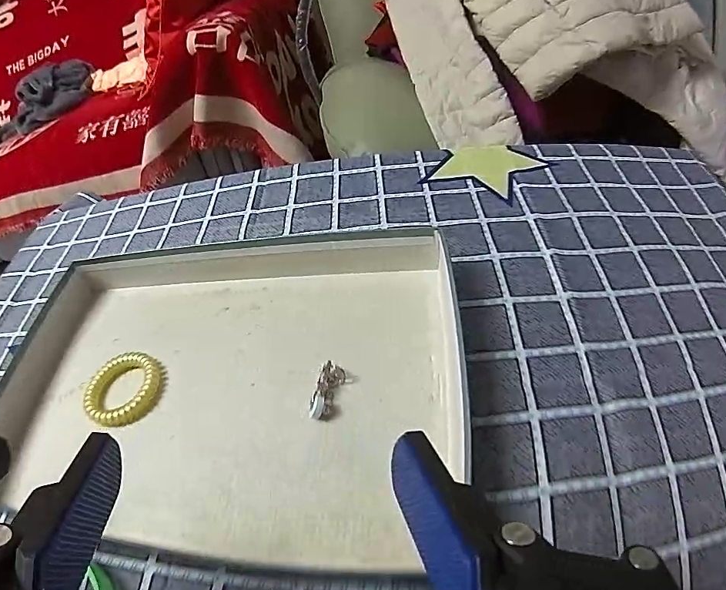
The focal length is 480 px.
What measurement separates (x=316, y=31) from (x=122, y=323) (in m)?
1.36

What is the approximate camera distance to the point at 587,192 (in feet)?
1.24

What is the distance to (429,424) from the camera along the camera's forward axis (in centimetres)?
24.5

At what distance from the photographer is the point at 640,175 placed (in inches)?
15.46

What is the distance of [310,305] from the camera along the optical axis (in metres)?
0.31

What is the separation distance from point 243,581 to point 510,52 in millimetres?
631

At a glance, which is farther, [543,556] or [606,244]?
[606,244]

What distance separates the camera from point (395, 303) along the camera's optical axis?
308mm

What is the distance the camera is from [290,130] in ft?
2.92

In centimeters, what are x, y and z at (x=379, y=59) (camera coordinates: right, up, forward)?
(5.0, 44.7, 83.3)

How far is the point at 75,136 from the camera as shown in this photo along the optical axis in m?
0.95

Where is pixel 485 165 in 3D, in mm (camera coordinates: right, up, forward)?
(116, 118, 416)

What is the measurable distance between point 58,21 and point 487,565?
1.81m

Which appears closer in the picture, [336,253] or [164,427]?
[164,427]

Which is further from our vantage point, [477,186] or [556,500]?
[477,186]

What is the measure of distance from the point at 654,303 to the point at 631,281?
0.080 ft

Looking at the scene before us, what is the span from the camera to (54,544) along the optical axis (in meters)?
0.07
